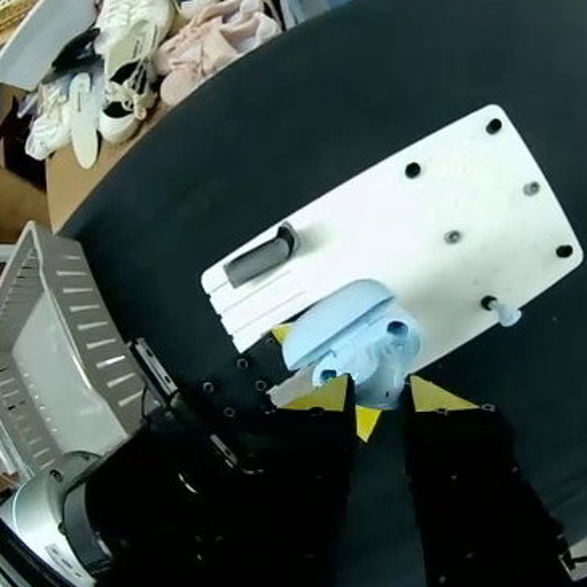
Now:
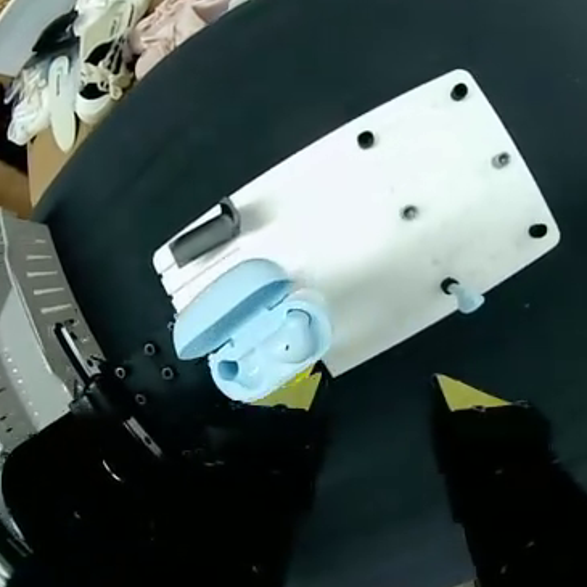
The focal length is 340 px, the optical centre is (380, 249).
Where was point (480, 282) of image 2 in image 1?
[515, 298]
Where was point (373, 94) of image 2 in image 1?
[414, 127]
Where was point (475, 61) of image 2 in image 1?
[505, 96]
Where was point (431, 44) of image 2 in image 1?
[466, 79]
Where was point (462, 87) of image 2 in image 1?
[496, 122]
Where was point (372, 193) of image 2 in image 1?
[418, 219]
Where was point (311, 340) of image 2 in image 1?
[406, 349]
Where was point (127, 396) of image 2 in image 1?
[214, 410]
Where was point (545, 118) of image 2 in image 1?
[568, 147]
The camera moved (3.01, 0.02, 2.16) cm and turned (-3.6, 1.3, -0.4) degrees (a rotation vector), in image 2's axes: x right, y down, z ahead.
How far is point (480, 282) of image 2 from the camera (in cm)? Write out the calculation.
Same point in image 1: (515, 298)
Lens distortion: too large to triangulate
Depth by eye ≈ 24.3 cm
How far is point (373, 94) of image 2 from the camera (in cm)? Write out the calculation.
Same point in image 1: (414, 127)
Lens distortion: too large to triangulate
Depth by eye ≈ 24.3 cm
